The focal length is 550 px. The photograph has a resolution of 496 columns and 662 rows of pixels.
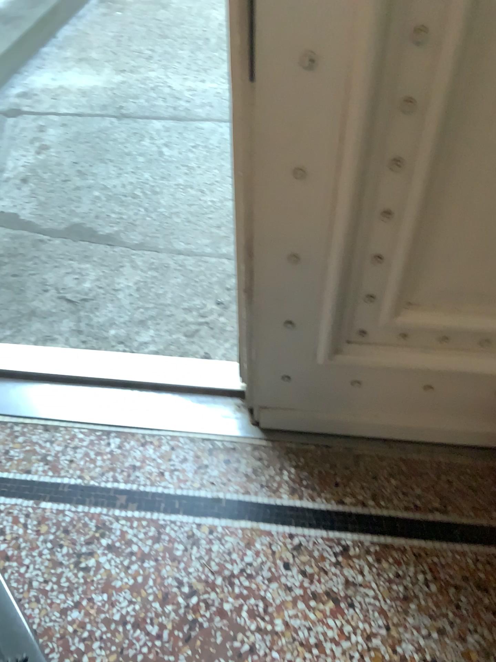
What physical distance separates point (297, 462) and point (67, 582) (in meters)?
0.62

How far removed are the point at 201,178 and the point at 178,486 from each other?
1.52 metres

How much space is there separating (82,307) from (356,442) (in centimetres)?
103

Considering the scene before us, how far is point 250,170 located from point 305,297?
0.30 meters

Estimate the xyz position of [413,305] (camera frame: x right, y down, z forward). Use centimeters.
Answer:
(35, -4, 118)

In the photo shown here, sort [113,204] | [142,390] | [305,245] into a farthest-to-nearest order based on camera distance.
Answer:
[113,204]
[142,390]
[305,245]

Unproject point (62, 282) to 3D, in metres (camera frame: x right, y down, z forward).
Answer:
(-0.67, -0.15, 2.01)

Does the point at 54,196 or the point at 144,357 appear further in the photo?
the point at 54,196

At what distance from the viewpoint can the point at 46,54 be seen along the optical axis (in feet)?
11.7

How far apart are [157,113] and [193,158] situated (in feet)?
1.76

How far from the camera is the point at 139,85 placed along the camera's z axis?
3.24m

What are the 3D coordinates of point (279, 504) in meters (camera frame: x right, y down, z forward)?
(0.08, 0.45, 1.38)

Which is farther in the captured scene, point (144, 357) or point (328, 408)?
point (144, 357)

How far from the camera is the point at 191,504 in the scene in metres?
1.39

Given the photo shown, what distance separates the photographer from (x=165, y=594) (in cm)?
124

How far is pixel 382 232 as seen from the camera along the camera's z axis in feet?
3.47

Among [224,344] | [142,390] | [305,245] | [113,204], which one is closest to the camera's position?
[305,245]

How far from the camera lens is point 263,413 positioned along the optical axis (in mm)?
1509

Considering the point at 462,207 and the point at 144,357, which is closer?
the point at 462,207

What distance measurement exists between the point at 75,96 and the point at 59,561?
2.68 m

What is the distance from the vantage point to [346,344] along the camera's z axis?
4.13 feet

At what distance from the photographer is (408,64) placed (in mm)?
846

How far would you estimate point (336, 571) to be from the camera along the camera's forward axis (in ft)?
4.17
